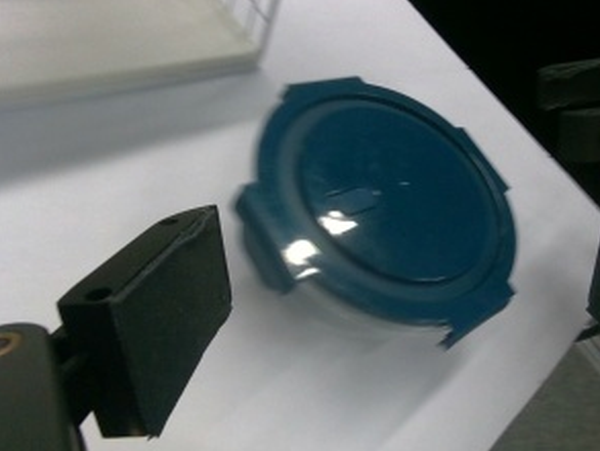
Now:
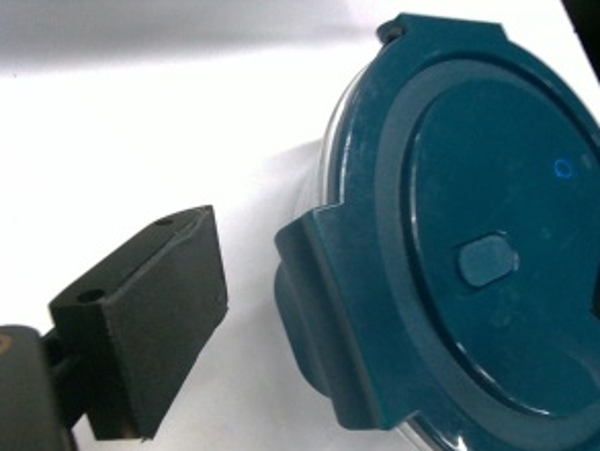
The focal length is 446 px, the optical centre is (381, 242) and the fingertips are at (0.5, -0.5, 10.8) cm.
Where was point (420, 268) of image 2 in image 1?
[311, 207]
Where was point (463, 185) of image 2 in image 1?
[336, 164]
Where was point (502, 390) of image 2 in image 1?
[376, 265]
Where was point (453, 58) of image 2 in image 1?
[324, 101]
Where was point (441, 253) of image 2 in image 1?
[322, 198]
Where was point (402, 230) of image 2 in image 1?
[297, 190]
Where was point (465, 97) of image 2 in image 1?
[335, 120]
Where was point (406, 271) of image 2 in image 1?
[302, 209]
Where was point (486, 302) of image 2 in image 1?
[358, 221]
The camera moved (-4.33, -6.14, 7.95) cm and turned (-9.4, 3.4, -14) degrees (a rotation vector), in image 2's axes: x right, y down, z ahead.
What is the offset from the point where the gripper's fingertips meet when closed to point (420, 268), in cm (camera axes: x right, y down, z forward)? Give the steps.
Match in image 1: (311, 207)
Lens distortion: small
Corrected for the turn = (311, 207) rotated by (9.4, -3.4, 14) degrees = (301, 112)
Shift in y = 112 - 268 = -156 px
Pixels from centre = 112 - 242 = -130 px
Depth = (focal length * move down - pixels from centre * move ahead) / shift = (446 * (-6.14) - (-130) * 7.95) / (-156) = (-2738.44 - (-1033.5)) / (-156) = -1704.94 / (-156) = 10.9 cm
Right of the camera = (x - centre x) * depth / focal length = (420 - 381) * 10.9 / 446 = 1.0 cm
Down from the camera = (y - centre y) * depth / focal length = (268 - 242) * 10.9 / 446 = 0.6 cm
Offset = (right, down, depth) - fingertips = (1.0, 0.6, 10.9) - (0.5, -0.5, 10.8) = (0.5, 1.1, 0.1) cm
Is that point where the fingertips would close? maybe
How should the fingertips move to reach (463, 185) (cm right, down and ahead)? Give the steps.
Match in image 1: (336, 164)
Lens distortion: small
Corrected for the turn = (336, 164) rotated by (9.4, -3.4, 14) degrees = (337, 73)
Shift in x = 337 - 463 = -126 px
Pixels from centre = 337 - 381 = -44 px
Depth = (focal length * move right - pixels from centre * move ahead) / shift = (446 * (-4.33) - (-44) * 7.95) / (-126) = (-1931.18 - (-349.8)) / (-126) = -1581.38 / (-126) = 12.6 cm
Right of the camera = (x - centre x) * depth / focal length = (463 - 381) * 12.6 / 446 = 2.3 cm
Down from the camera = (y - centre y) * depth / focal length = (185 - 242) * 12.6 / 446 = -1.6 cm
Offset = (right, down, depth) - fingertips = (2.3, -1.6, 12.6) - (0.5, -0.5, 10.8) = (1.8, -1.1, 1.8) cm
Is that point where the fingertips would close? no
